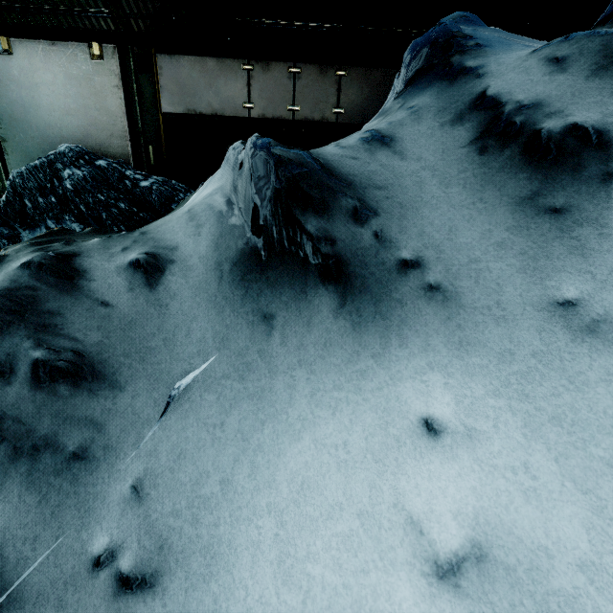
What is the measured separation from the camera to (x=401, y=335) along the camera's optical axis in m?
1.08

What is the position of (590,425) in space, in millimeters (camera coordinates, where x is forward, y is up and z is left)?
(748, -291, -693)

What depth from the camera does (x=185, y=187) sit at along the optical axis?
3.23m

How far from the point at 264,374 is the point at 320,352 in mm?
238

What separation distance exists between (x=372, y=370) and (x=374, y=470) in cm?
31

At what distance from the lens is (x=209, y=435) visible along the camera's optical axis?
113 cm

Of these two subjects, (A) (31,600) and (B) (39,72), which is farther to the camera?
(B) (39,72)

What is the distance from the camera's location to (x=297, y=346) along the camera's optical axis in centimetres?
123

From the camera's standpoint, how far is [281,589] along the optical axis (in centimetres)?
80

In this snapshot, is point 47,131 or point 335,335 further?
point 47,131

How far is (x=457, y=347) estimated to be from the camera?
985 mm

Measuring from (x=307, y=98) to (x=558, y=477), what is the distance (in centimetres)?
410

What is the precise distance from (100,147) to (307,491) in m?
4.57

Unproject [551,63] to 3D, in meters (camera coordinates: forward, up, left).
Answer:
(1.32, 1.05, -1.05)

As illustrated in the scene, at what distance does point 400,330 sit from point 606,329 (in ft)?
1.79

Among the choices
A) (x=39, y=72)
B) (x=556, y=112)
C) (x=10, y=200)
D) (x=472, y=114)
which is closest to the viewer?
(x=556, y=112)

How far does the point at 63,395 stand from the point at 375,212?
59.4 inches

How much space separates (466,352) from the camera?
3.16ft

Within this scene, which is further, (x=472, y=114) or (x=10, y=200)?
(x=10, y=200)

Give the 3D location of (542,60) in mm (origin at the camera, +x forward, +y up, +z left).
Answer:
(1358, 1089, -1046)

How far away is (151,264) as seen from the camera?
1629 millimetres

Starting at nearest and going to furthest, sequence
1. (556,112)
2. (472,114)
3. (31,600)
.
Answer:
1. (31,600)
2. (556,112)
3. (472,114)

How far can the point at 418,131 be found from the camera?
1.58 metres
